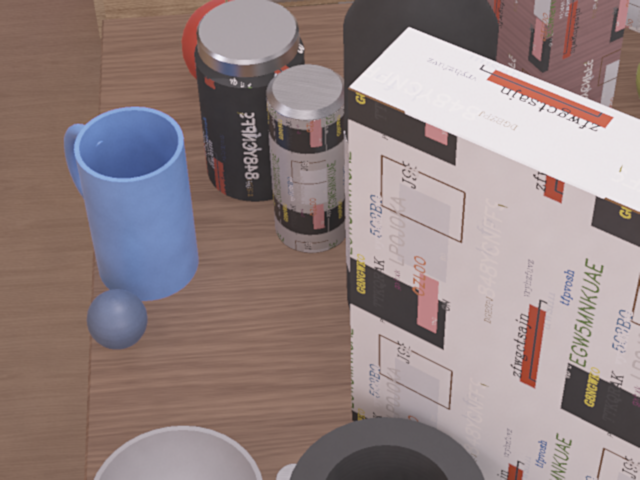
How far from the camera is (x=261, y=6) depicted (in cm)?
98.7

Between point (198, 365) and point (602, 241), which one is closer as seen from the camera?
point (602, 241)

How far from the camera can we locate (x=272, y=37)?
0.964 metres

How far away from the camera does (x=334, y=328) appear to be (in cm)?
96.5

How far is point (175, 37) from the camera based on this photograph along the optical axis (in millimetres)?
1178

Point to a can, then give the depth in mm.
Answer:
(308, 157), 939 mm

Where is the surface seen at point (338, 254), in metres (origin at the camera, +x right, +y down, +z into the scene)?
(0.013, 0.010, 1.011)

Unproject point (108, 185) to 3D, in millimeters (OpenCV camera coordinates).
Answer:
(-133, -34, 906)

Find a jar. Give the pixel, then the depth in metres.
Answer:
(239,90), 0.962 metres

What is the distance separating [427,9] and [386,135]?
0.310 ft

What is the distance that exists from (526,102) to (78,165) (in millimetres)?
336

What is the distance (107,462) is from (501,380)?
0.806ft

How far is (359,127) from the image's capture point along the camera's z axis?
723 mm

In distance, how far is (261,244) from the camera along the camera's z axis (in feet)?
3.343

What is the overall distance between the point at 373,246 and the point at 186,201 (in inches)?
8.21

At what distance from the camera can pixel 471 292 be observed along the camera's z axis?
0.756 m

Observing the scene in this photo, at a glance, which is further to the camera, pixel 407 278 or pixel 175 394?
pixel 175 394

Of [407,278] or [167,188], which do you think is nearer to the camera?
[407,278]

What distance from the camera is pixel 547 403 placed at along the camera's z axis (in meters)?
0.779
